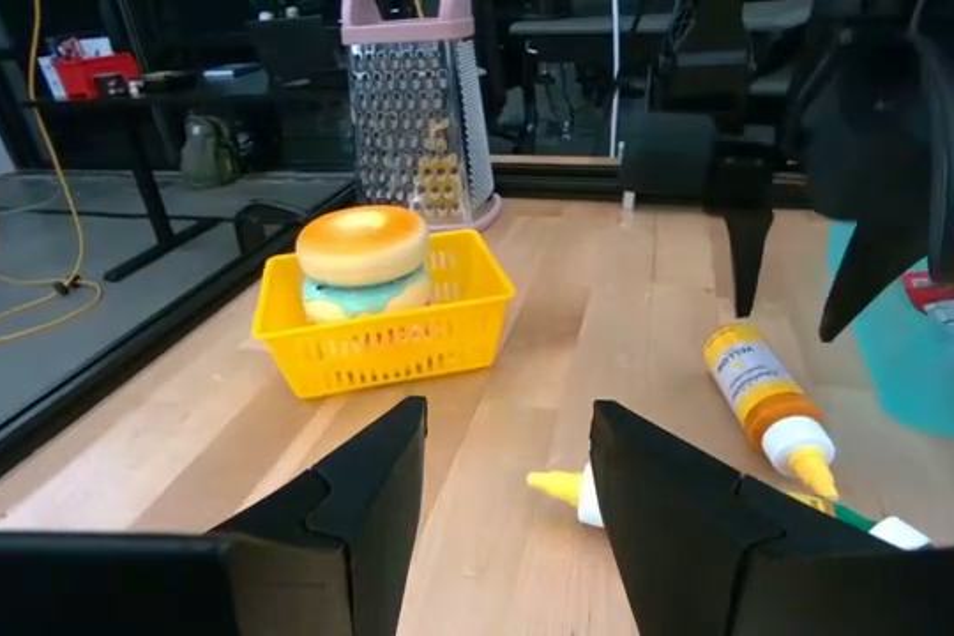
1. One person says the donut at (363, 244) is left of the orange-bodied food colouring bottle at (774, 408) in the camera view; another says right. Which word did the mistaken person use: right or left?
right
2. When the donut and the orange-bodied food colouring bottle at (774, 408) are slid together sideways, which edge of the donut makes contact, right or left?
right
